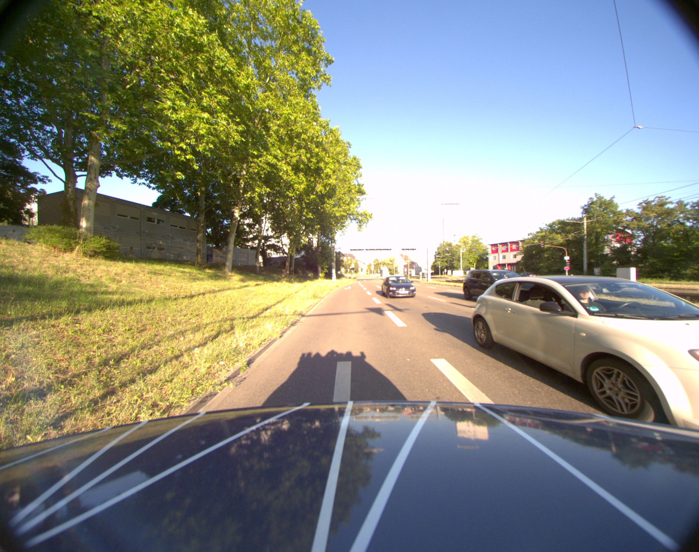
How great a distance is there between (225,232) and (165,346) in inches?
1340

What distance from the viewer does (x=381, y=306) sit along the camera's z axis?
1276 centimetres

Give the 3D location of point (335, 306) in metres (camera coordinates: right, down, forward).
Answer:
(-0.85, 1.50, 13.39)

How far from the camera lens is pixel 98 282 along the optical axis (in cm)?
871

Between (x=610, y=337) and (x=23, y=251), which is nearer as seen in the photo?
(x=610, y=337)

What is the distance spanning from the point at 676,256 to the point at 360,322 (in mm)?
47308

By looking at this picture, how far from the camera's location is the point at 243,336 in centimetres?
666

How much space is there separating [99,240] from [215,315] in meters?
8.20

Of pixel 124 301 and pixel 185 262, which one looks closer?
pixel 124 301

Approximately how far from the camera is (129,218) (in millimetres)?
24119

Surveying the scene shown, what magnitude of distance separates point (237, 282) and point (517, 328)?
18.0 m

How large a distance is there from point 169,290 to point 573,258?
64.1m

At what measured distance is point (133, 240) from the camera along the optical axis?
24347mm

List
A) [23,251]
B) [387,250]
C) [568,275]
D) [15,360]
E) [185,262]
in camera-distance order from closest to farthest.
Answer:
[15,360], [23,251], [185,262], [387,250], [568,275]

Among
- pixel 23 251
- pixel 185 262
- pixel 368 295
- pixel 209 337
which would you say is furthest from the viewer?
pixel 185 262

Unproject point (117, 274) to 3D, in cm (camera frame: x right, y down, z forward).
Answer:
(-967, -18, 1018)

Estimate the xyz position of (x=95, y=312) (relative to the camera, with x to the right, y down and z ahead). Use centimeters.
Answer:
(-620, 82, 597)

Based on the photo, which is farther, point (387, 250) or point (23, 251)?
point (387, 250)

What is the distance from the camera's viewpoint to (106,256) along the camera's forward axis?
451 inches

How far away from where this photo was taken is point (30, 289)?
6198 millimetres

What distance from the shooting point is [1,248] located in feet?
27.7

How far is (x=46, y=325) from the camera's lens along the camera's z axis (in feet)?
16.2

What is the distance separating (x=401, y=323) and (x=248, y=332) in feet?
15.6
